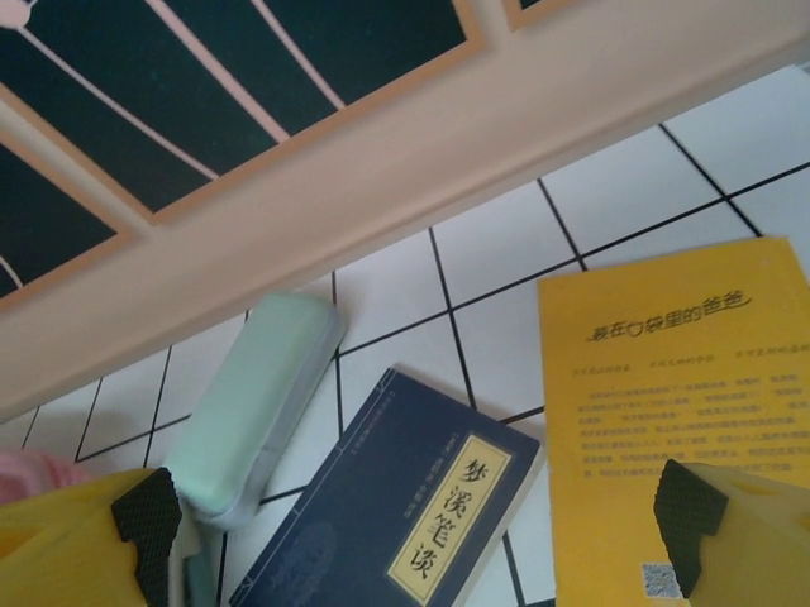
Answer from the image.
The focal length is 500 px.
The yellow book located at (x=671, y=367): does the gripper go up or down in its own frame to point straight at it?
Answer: down
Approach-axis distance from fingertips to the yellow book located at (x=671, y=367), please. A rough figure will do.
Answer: about 16 centimeters
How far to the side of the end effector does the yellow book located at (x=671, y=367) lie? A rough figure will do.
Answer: 14 centimeters right
